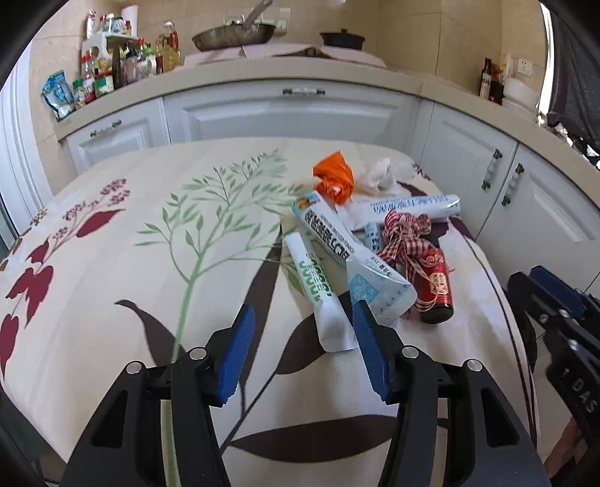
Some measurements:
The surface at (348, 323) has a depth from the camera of 5.1 inches.
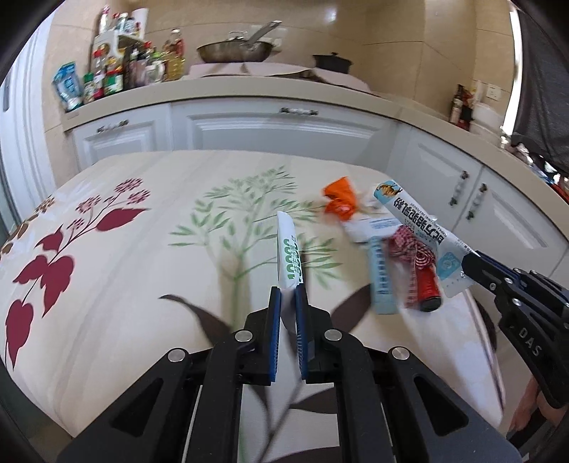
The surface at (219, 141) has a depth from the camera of 24.0 inches.
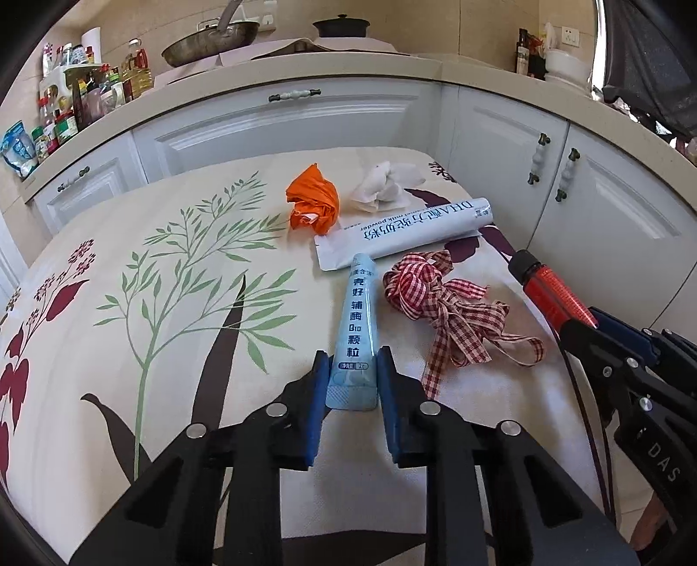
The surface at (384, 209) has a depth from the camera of 8.9 inches.
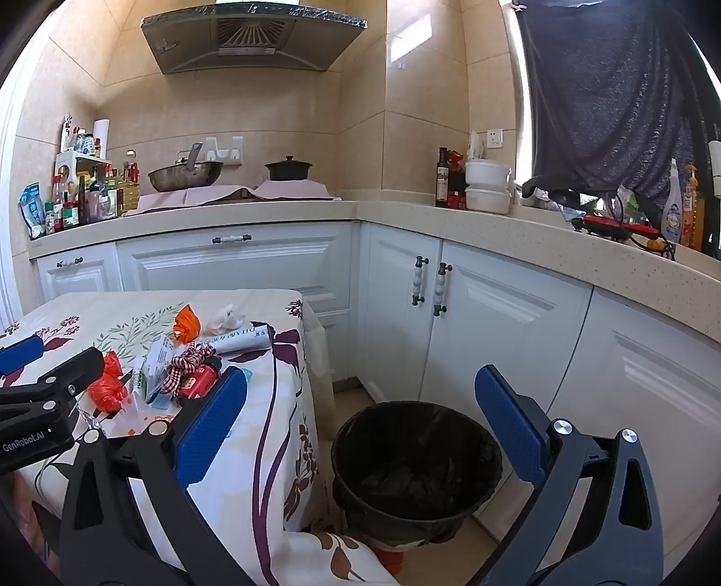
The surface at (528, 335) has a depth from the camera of 15.8 inches.
